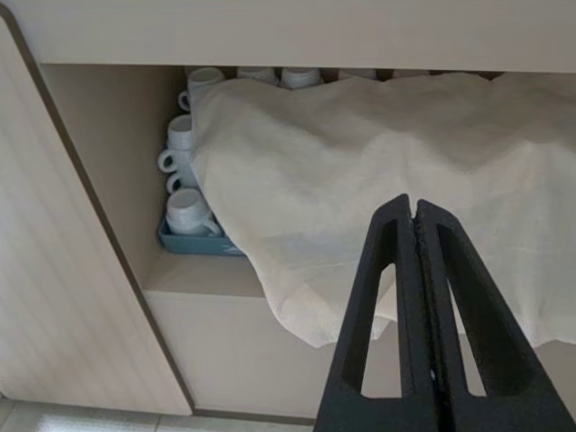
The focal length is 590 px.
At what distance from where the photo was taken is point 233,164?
2.949 ft

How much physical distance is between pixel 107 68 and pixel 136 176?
0.538 feet

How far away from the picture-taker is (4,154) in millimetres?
785

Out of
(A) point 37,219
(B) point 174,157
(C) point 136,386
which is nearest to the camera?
(A) point 37,219

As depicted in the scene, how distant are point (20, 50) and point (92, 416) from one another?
2.718 feet

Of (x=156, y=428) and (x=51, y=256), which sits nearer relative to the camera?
(x=51, y=256)

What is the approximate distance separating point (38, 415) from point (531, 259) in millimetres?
1037

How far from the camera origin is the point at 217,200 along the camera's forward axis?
35.65 inches

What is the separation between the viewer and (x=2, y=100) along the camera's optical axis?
28.65 inches

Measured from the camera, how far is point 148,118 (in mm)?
951

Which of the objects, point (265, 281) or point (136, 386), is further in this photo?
point (136, 386)

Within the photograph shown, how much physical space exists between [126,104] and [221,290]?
30.4 cm

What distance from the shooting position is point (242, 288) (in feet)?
3.04

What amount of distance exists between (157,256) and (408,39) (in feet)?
1.90

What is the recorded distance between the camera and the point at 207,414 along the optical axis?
1202 mm

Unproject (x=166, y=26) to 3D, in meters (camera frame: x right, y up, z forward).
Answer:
(-0.119, 0.190, 0.626)

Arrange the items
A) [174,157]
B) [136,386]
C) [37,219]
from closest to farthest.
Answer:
[37,219] < [174,157] < [136,386]

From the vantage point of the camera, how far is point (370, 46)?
59.2 cm

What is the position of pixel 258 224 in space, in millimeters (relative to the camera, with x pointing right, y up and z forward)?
(-40, -13, 898)

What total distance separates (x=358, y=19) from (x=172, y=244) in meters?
0.54

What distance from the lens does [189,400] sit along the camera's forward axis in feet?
3.79

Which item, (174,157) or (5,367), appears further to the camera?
(5,367)

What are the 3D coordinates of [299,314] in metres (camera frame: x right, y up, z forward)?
(0.020, -0.148, 0.892)
